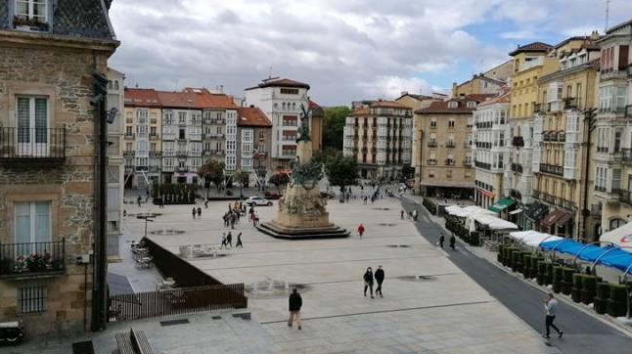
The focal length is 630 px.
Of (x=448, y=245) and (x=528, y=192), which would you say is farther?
(x=528, y=192)

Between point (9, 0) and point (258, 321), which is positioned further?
point (258, 321)

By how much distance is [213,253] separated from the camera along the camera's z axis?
3680cm

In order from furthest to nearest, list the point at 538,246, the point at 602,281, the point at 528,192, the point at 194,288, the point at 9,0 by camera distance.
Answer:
1. the point at 528,192
2. the point at 538,246
3. the point at 602,281
4. the point at 194,288
5. the point at 9,0

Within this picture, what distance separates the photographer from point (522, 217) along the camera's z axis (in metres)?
54.8

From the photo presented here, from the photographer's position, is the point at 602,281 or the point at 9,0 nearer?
the point at 9,0

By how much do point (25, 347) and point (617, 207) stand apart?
33186 millimetres

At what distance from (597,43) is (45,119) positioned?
35.8m

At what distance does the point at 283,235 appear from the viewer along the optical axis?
146 ft

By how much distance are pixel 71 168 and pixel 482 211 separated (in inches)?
1368

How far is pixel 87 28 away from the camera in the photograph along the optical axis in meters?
17.4

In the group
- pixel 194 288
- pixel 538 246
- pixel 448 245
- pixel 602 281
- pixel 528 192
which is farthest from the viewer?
pixel 528 192

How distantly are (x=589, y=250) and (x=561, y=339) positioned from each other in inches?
358

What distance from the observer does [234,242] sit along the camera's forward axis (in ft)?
139

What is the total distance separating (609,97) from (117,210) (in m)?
28.9

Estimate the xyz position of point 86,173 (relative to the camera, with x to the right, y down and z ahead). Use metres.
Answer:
(-6.45, -0.10, 17.56)

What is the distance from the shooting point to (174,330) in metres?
18.6

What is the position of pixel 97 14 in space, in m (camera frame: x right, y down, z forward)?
(-6.19, -4.61, 17.69)

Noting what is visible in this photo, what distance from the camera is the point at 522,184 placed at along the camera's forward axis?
185 feet

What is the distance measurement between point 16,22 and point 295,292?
11.4 m

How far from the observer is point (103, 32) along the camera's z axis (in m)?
17.6

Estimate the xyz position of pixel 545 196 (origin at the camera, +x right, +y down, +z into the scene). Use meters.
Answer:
(18.19, 1.51, 51.22)

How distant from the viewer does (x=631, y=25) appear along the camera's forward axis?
35.7m
